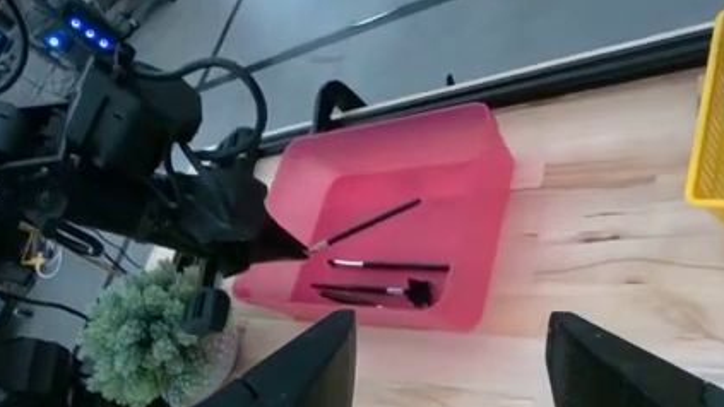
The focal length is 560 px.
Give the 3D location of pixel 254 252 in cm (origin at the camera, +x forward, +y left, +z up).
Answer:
(48.3, 9.1, -4.2)

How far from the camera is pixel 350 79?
2.485 m

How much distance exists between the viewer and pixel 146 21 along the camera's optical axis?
5.166m

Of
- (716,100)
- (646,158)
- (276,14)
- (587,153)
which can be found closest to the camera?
(716,100)

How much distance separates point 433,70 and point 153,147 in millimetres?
1836

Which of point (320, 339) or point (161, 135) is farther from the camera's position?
point (161, 135)

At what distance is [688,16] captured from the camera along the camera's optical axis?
1482 mm

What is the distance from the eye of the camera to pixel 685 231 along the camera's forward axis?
1.212 feet

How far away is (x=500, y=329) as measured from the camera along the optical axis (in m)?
0.424

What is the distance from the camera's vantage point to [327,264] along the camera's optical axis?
0.589 meters

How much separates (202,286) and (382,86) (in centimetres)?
191.4

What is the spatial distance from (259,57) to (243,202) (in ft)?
9.733

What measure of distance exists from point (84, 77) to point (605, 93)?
0.399m

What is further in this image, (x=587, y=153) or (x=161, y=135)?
(x=587, y=153)

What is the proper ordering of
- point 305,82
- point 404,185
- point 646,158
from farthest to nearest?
point 305,82 > point 404,185 > point 646,158

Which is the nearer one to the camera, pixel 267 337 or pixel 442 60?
pixel 267 337

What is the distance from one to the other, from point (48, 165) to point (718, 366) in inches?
17.51

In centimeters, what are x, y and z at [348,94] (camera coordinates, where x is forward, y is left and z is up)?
(71.1, 1.6, 13.5)

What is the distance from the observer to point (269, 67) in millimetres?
3077

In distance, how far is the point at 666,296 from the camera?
356 millimetres

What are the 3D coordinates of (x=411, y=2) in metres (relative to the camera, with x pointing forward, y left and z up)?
(2.474, -0.221, 0.870)

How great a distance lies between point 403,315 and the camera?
420 millimetres

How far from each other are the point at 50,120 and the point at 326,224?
0.290m
